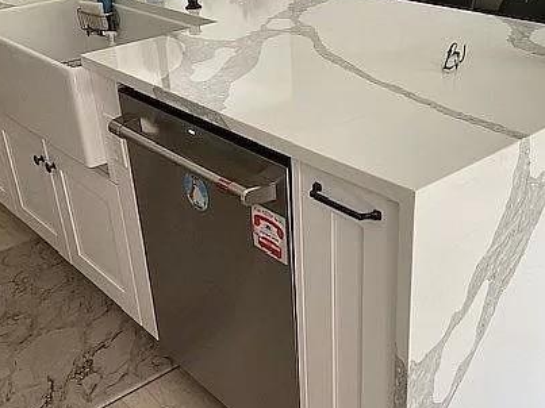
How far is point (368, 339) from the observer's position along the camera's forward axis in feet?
4.14

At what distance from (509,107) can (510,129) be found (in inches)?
4.0

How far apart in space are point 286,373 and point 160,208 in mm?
493

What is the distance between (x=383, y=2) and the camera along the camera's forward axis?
2086 mm

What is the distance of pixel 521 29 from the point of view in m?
1.74

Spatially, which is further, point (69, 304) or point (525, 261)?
point (69, 304)

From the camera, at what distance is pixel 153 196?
1.71 meters

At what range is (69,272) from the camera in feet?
8.59

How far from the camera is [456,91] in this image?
4.50ft

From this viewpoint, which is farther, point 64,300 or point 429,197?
point 64,300

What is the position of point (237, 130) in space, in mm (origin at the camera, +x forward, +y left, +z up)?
(1309, 64, 134)

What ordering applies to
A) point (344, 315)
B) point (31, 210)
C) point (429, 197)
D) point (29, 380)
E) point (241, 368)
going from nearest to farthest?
1. point (429, 197)
2. point (344, 315)
3. point (241, 368)
4. point (29, 380)
5. point (31, 210)

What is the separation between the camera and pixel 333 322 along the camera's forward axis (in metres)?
1.32

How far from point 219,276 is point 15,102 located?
945 mm

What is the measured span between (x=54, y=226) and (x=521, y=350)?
5.17 ft

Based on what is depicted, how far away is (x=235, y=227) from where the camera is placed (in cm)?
146

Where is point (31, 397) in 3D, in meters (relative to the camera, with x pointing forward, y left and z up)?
(2.04, 0.68, -0.55)

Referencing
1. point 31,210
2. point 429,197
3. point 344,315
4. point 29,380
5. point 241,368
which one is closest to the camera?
point 429,197

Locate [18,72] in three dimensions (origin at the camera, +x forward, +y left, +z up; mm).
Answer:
(2018, 708, 367)

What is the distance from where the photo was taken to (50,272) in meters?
2.63

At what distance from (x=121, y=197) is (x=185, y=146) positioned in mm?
467

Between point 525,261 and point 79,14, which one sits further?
point 79,14

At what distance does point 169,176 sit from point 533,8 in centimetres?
123
